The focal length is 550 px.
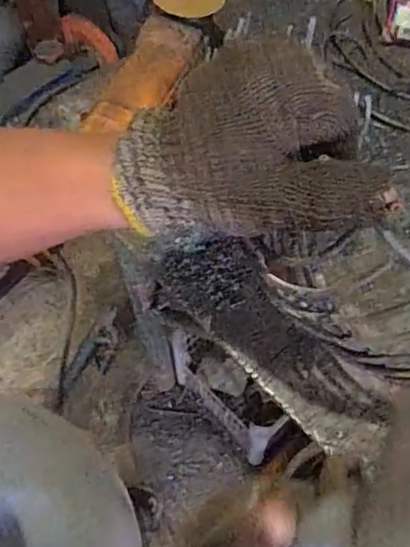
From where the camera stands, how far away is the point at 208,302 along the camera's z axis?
0.520 m

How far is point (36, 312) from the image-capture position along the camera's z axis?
1.492 metres

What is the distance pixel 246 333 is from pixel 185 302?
0.065 m

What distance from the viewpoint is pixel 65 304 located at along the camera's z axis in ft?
4.929

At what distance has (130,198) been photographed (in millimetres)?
289

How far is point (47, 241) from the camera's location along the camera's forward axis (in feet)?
1.079

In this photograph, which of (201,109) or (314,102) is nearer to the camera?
(314,102)

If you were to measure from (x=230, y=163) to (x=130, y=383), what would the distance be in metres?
1.190

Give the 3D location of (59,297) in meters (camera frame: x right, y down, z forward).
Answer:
(-0.384, 0.063, 1.512)

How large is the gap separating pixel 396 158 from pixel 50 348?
3.584 ft

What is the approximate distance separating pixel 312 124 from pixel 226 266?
0.982ft

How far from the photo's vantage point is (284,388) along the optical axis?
0.479m

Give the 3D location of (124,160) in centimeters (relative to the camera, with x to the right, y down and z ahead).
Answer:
(-4.0, -5.9, 28.7)

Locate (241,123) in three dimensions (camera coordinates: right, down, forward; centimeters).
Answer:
(1.7, -6.9, 25.0)

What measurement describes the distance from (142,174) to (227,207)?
0.165 ft

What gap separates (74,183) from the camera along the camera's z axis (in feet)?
1.016

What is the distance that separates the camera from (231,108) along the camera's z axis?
0.253 metres

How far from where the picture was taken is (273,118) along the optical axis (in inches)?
9.62

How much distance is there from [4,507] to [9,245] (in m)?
0.140
